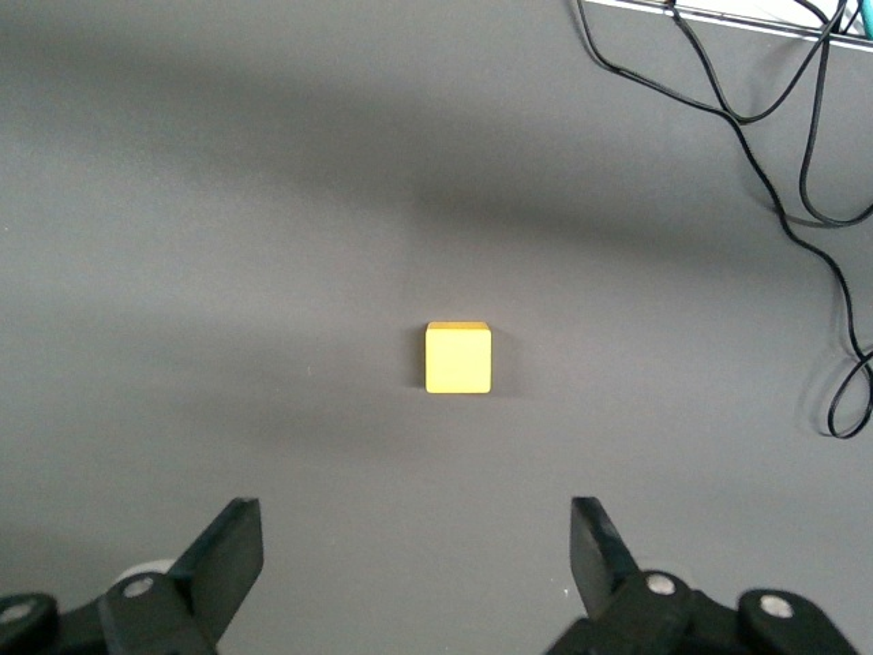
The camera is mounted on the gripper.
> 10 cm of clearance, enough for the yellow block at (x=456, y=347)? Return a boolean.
True
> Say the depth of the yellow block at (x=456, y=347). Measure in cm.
41 cm
